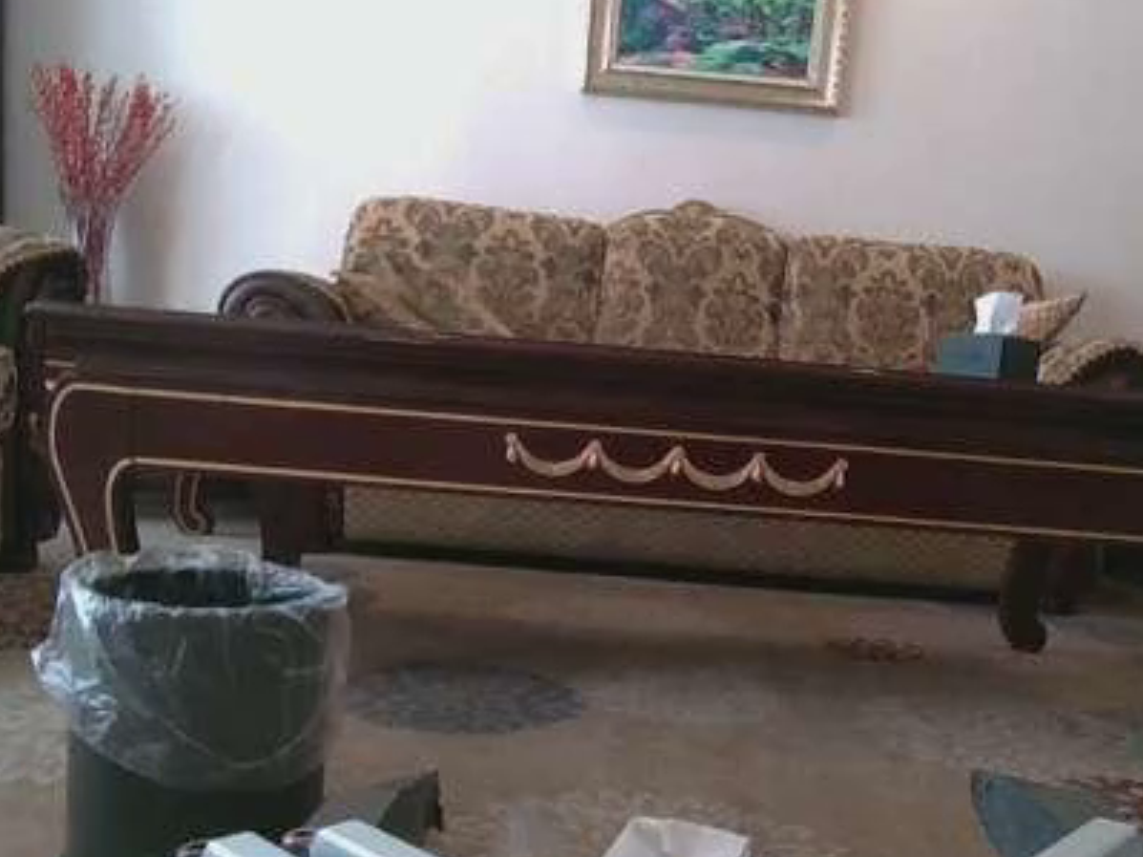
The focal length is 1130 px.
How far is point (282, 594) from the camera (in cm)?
105.8
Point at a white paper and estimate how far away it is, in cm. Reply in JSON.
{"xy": [657, 855], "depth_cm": 103.6}
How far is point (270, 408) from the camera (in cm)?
145.0
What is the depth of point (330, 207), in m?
3.46
